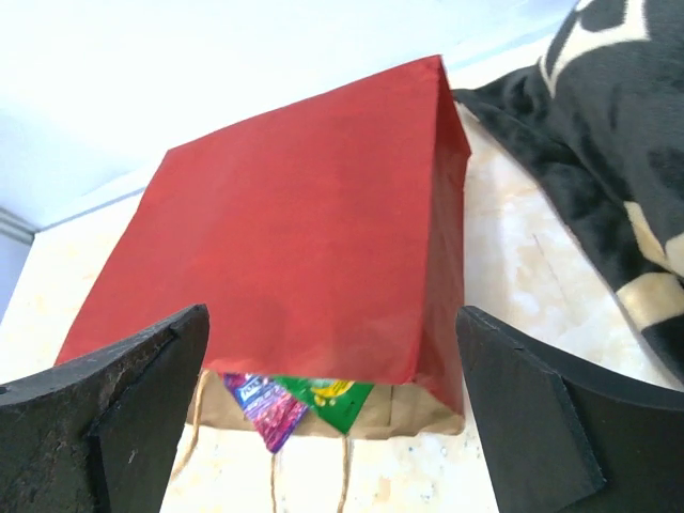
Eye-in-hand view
Of the bag seen at <307, 219> and the purple packet seen at <271, 408>, the object farther from the gripper's fingertips is the purple packet.
Measured along the camera's axes, the move that sends the bag seen at <307, 219> to where the green packet seen at <336, 400> is comes to 2.0cm to the right, 12.9cm down and 0.4cm forward.
